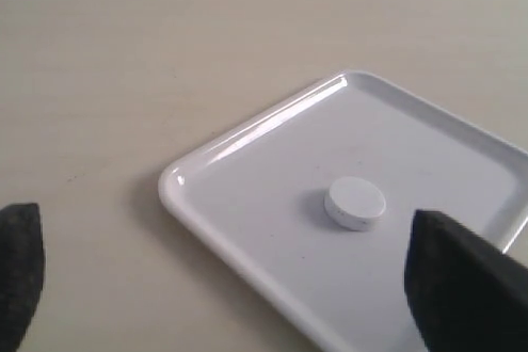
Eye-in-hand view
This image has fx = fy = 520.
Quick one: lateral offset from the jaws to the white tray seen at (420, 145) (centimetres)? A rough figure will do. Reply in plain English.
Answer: Maybe 16cm to the right.
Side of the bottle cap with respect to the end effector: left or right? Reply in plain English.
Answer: Confirmed: right.
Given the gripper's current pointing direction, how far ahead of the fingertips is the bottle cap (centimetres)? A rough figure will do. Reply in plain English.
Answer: 21cm from the fingertips.
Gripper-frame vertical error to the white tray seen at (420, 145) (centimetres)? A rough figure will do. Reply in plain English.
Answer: Move the gripper 11cm down.
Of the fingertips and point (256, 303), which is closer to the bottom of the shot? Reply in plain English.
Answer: Point (256, 303) is nearer the bottom of the shot than the fingertips.
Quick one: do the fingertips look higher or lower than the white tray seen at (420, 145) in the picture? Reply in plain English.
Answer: In the picture, the fingertips appear lower than the white tray seen at (420, 145).
